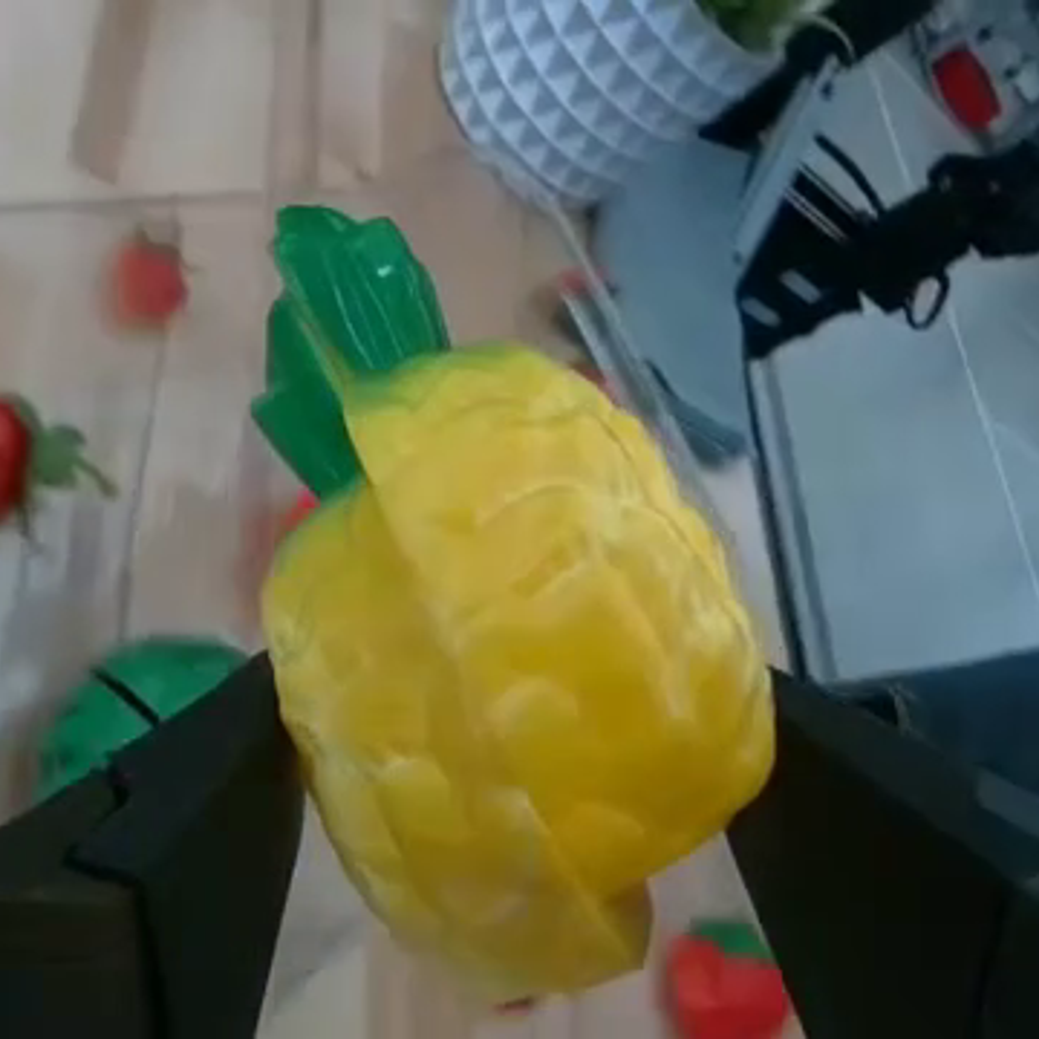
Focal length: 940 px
Operator: Please check if the yellow toy pineapple's width goes beyond 9 cm.
a. No b. Yes
Robot: a
Operator: Tell me the actual length of the yellow toy pineapple.
a. 7.5 cm b. 11.2 cm c. 5.1 cm d. 3.4 cm
Robot: a
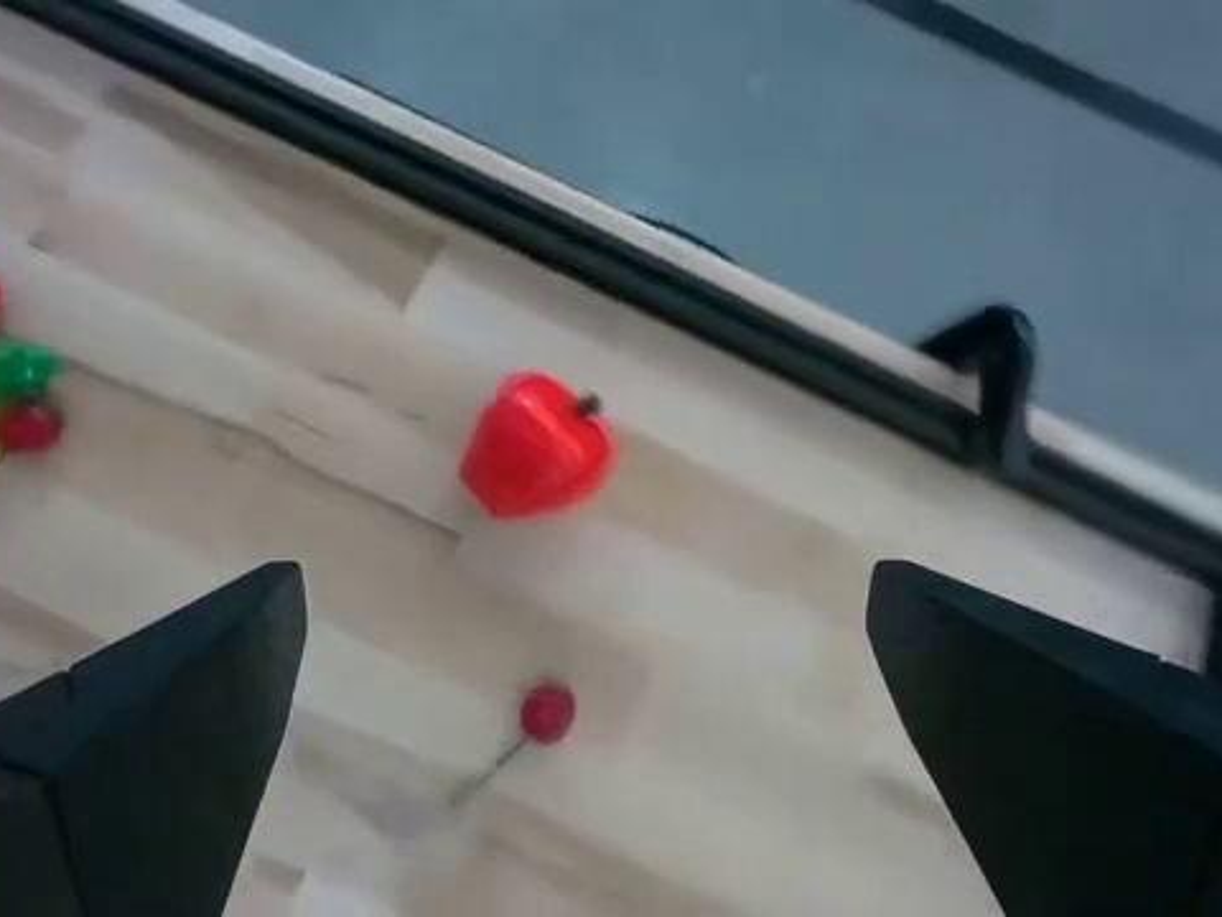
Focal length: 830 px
Operator: Please check if the red fruit's width goes beyond 2.9 cm.
a. No b. Yes
Robot: b
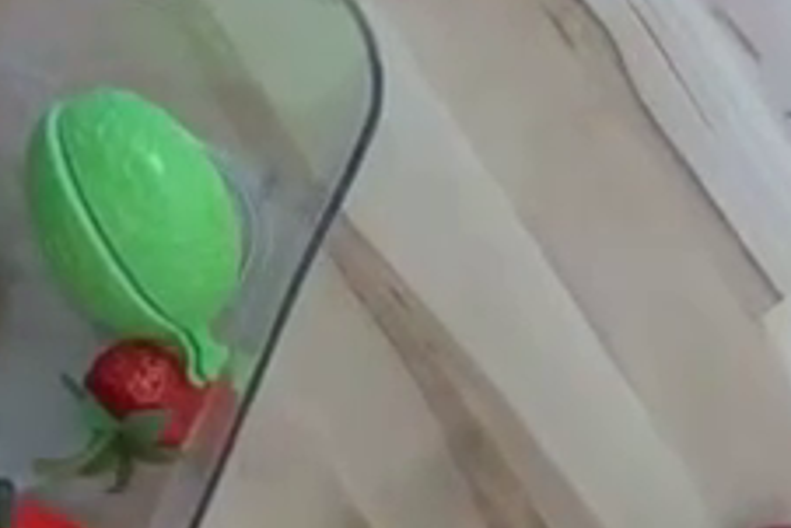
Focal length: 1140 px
Operator: Please check if the green fruit's width goes beyond 4.8 cm.
a. Yes b. No
Robot: a
